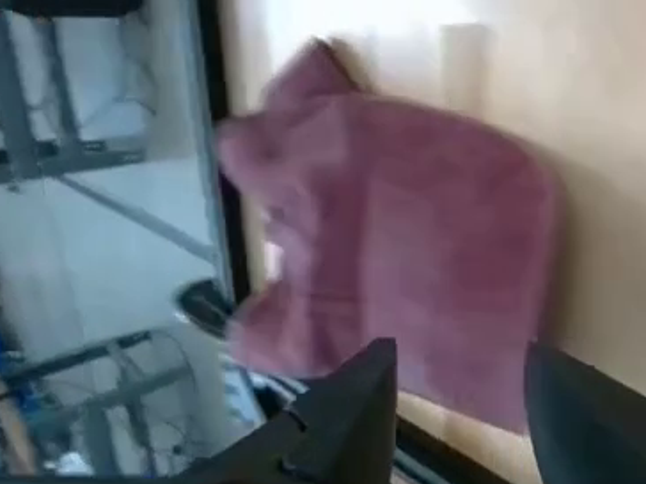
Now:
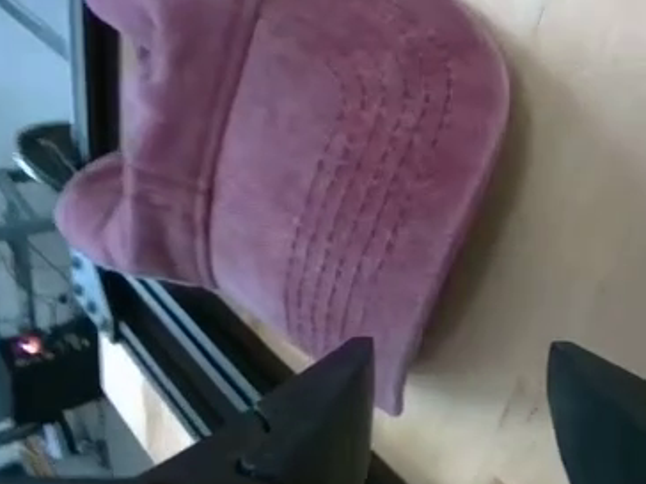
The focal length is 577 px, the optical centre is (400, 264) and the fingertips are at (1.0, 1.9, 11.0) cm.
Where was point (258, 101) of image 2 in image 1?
[383, 231]
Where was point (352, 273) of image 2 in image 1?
[472, 332]
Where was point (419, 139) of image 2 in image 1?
[501, 230]
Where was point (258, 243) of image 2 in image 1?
[402, 325]
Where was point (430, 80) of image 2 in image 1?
[498, 190]
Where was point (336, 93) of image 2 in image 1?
[435, 213]
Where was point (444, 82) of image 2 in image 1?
[507, 188]
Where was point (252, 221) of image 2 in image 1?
[392, 310]
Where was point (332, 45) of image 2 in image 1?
[424, 182]
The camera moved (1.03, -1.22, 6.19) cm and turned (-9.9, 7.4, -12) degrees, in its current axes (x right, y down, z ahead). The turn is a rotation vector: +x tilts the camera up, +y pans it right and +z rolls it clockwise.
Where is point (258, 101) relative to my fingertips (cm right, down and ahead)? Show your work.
In image 1: (383, 231)
Lens distortion: small
With the camera's turn undone = (383, 231) rotated by (9.9, -7.4, 12) degrees = (325, 118)
Shift in x = 325 - 258 = 67 px
Pixels from centre = 325 - 400 = -75 px
Depth = (focal length × move right - pixels from centre × move ahead) / shift = (577 × 1.03 - (-75) × 6.19) / 67 = (594.31 - (-464.25)) / 67 = 1058.56 / 67 = 15.8 cm
Right of the camera = (x - centre x) × depth / focal length = (258 - 400) × 15.8 / 577 = -3.9 cm
Down from the camera = (y - centre y) × depth / focal length = (101 - 264) × 15.8 / 577 = -4.5 cm
Offset = (right, down, depth) - fingertips = (-3.9, -4.5, 15.8) - (1.0, 1.9, 11.0) = (-4.9, -6.4, 4.8) cm
Between the fingers? no
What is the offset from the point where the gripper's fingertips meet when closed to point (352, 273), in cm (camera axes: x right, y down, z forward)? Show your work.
In image 1: (472, 332)
Lens distortion: small
With the camera's turn undone = (472, 332) rotated by (9.9, -7.4, 12) degrees = (392, 238)
Shift in x = 392 - 352 = 40 px
Pixels from centre = 392 - 400 = -8 px
Depth = (focal length × move right - pixels from centre × move ahead) / shift = (577 × 1.03 - (-8) × 6.19) / 40 = (594.31 - (-49.52)) / 40 = 643.83 / 40 = 16.1 cm
Right of the camera = (x - centre x) × depth / focal length = (352 - 400) × 16.1 / 577 = -1.3 cm
Down from the camera = (y - centre y) × depth / focal length = (273 - 264) × 16.1 / 577 = 0.3 cm
Offset = (right, down, depth) - fingertips = (-1.3, 0.3, 16.1) - (1.0, 1.9, 11.0) = (-2.3, -1.6, 5.1) cm
Between the fingers? no
